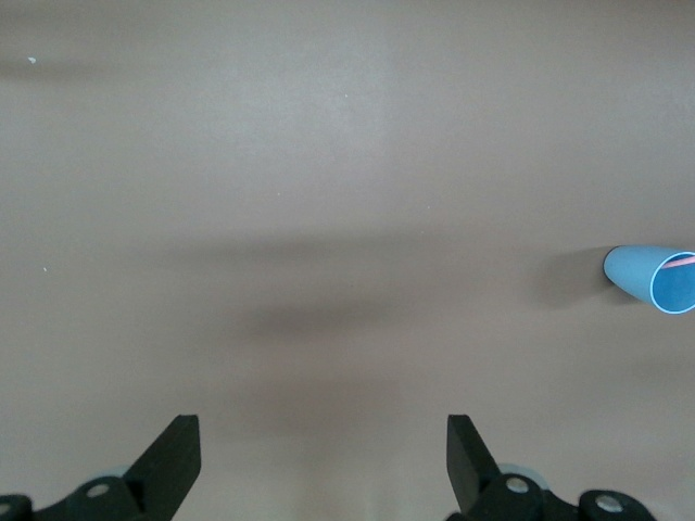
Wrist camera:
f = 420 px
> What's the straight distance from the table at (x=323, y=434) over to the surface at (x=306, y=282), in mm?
240 millimetres
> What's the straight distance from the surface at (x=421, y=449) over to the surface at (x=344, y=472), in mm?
125 millimetres
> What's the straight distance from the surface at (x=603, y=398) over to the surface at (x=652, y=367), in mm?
90 millimetres
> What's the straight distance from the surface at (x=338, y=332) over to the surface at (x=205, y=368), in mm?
192 millimetres
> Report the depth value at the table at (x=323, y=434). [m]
0.63 metres
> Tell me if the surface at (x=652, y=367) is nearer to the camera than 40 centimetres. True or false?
false
